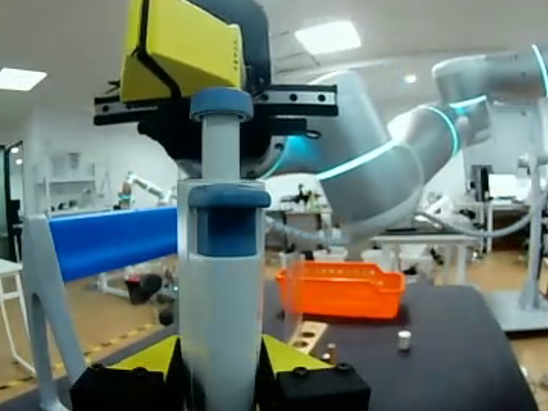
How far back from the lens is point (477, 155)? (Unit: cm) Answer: Approximately 467.9 centimeters.
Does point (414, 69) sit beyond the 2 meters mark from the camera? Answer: Yes
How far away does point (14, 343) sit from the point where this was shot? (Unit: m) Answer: It's about 1.745 meters away.
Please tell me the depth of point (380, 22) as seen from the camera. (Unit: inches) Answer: Maybe 108.3 inches.
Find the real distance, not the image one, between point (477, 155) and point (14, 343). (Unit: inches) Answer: Approximately 255.1 inches.
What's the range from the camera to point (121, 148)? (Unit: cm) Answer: It's 517.5 centimeters away.
